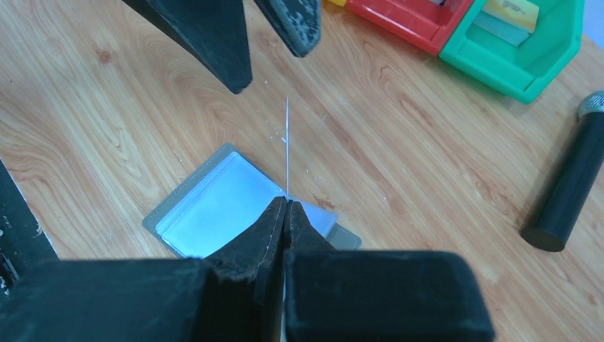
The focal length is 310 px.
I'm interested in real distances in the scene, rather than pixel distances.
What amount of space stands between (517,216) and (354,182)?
0.19 m

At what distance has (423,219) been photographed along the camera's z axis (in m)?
0.31

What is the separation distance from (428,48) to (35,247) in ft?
1.39

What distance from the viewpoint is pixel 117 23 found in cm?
31.8

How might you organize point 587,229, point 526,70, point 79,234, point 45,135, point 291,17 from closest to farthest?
point 291,17 < point 79,234 < point 45,135 < point 587,229 < point 526,70

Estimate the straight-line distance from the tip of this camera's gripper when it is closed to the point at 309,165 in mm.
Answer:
156

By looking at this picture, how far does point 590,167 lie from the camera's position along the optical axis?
12.81 inches

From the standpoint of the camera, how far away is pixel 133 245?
25.0 centimetres

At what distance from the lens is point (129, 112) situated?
0.943 feet

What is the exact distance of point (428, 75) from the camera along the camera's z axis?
374 mm

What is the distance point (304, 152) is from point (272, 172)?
0.04 metres

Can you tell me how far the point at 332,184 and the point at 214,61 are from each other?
182mm

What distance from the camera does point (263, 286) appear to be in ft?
0.21

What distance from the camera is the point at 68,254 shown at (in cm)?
23.9

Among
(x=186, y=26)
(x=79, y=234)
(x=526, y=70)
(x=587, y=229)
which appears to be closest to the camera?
(x=186, y=26)

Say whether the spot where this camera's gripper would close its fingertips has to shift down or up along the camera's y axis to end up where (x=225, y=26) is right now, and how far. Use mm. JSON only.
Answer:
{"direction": "up", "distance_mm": 90}

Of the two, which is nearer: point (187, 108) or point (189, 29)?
point (189, 29)

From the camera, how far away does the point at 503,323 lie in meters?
0.28

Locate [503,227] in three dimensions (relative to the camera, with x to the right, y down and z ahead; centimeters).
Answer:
(21.6, 6.2, 32.0)

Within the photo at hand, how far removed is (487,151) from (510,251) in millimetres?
113

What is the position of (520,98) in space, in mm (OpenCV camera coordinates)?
(257, -82, 352)

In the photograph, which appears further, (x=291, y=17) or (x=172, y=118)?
(x=172, y=118)

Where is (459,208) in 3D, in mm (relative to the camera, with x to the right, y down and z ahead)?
(169, 41, 318)

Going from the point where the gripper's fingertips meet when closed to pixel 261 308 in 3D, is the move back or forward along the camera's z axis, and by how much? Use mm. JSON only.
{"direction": "back", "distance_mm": 87}

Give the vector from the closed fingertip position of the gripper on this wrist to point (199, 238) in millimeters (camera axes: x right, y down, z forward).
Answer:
(-75, 38, 99)

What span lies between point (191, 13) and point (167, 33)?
0.055ft
